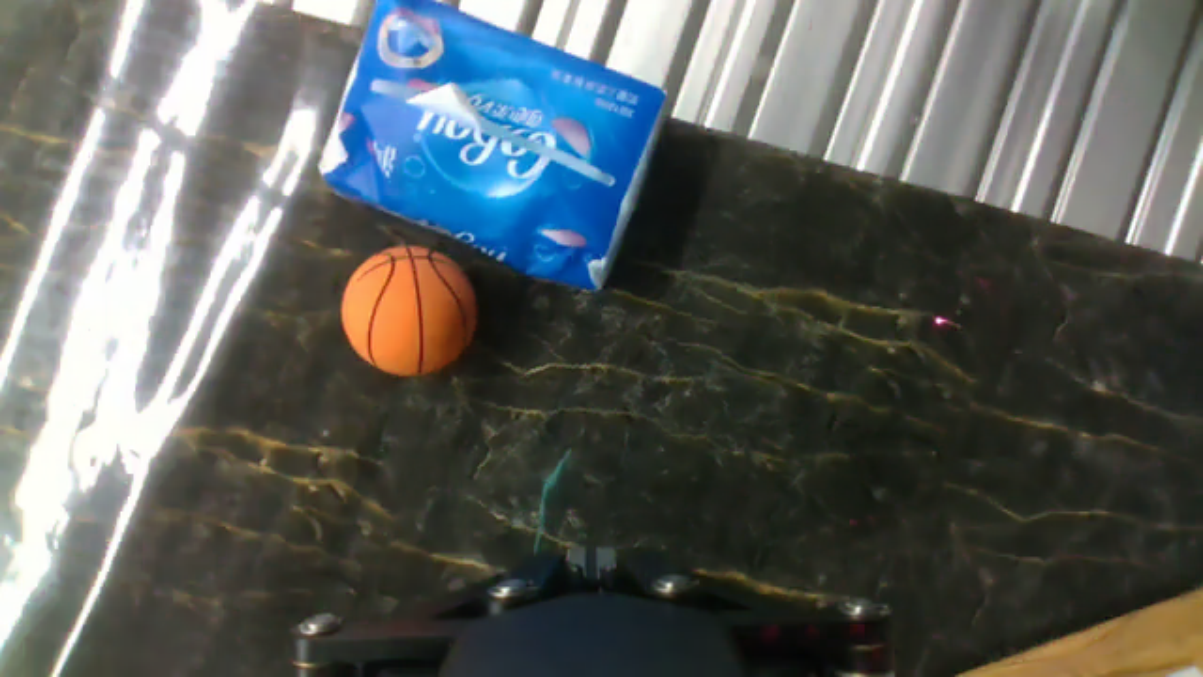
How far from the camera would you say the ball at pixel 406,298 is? 36.8 cm
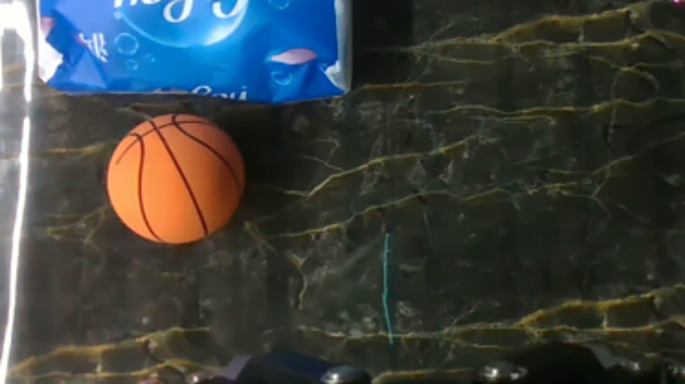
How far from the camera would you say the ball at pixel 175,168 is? 36.3 cm
